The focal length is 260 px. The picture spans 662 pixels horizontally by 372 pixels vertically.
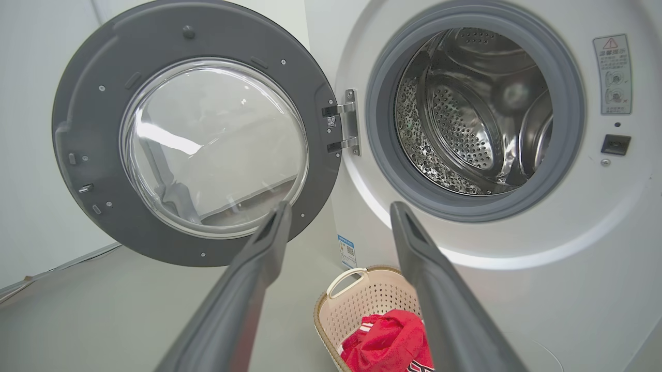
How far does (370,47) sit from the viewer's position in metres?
0.449

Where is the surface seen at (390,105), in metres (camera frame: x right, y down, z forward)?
(0.124, -0.194, 0.504)

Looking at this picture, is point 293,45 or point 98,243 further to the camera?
point 98,243

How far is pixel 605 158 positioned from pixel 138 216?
65.4 centimetres

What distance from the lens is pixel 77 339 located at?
67.8cm

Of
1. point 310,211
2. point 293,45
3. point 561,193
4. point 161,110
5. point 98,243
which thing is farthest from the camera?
point 98,243

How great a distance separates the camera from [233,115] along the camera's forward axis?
0.389 m

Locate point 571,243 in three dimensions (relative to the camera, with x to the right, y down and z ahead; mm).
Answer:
(320, 54, 317)

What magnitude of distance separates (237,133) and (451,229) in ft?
1.334

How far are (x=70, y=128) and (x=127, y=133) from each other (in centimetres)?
7.7

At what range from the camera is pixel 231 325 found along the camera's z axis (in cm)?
6.5

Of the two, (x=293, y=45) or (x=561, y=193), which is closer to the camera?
(x=561, y=193)

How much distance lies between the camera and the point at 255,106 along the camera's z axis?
1.291 feet

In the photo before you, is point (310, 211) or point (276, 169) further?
point (310, 211)

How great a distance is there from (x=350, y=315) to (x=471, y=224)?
0.343 meters

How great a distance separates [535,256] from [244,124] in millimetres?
483

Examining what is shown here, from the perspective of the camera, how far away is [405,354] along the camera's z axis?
1.460 ft

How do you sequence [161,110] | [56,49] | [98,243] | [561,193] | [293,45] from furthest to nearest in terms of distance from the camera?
[98,243] > [56,49] > [293,45] > [161,110] > [561,193]

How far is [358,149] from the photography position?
22.24 inches

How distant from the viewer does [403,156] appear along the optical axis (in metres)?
0.526

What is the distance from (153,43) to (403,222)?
44.6 cm

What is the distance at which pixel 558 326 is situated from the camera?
361mm

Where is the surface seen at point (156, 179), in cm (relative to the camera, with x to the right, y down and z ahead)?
(-25.4, -3.4, 37.2)
